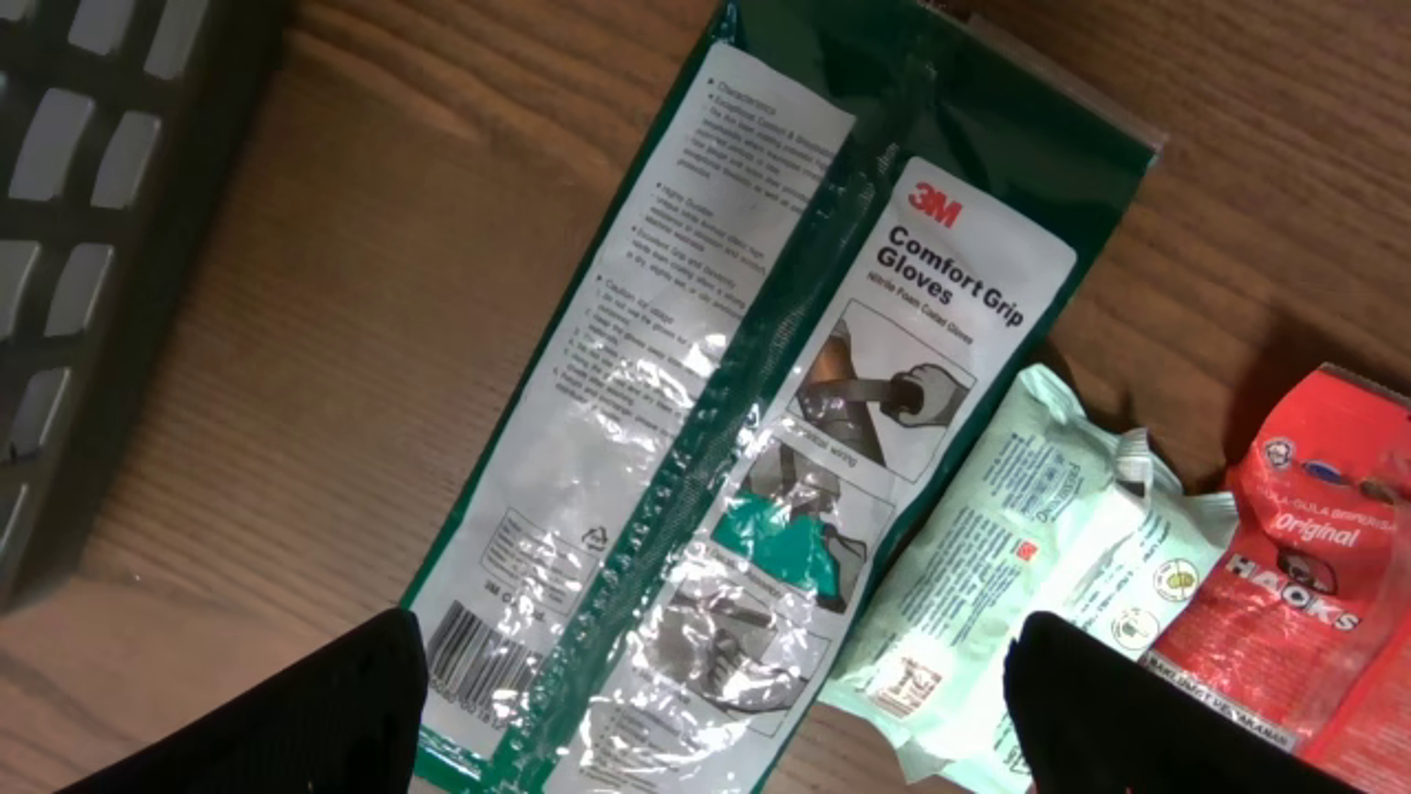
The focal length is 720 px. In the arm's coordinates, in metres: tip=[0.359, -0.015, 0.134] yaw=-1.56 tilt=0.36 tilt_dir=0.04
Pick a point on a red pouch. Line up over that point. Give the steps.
Red pouch: at (1282, 631)
Spot straight below the gripper: (712, 466)
Gap right in the picture ≈ 0.167 m
Gap up in the picture ≈ -0.044 m
Picture right, in the arm's axes = (cos(yaw), sin(yaw)) = (cos(-1.56), sin(-1.56)) = (0.011, -1.000)
Picture up, in the arm's axes = (-sin(yaw), cos(yaw)) = (1.000, 0.011)
Move = gap right * picture right + gap up * picture up = 0.167 * (0.011, -1.000) + (-0.044) * (1.000, 0.011) = (-0.042, -0.167) m
Target = tip + move = (0.359, -0.015) + (-0.042, -0.167) = (0.317, -0.182) m
Length of the move = sqrt((-0.042)^2 + (-0.167)^2) = 0.172 m
Lined up already (within 0.02 m)? 0.172 >= 0.02, so no
